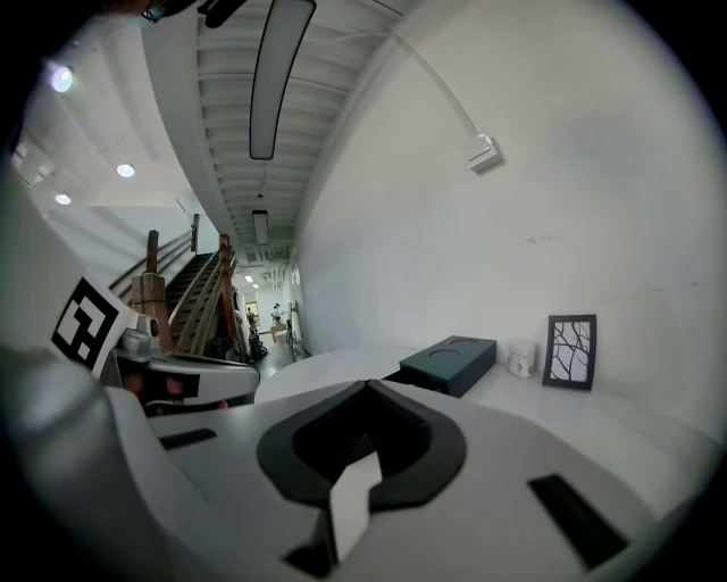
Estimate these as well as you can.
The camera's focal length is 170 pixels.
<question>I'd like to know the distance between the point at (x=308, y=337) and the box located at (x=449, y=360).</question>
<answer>275.1 cm.</answer>
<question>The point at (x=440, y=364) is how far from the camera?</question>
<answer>35.8 cm.</answer>
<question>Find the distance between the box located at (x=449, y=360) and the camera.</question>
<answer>36.3 cm.</answer>
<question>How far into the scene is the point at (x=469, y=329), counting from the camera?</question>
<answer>47.2 cm.</answer>
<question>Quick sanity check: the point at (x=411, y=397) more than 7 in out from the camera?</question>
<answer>No.</answer>
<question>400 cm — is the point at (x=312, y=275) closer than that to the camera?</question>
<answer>Yes.</answer>
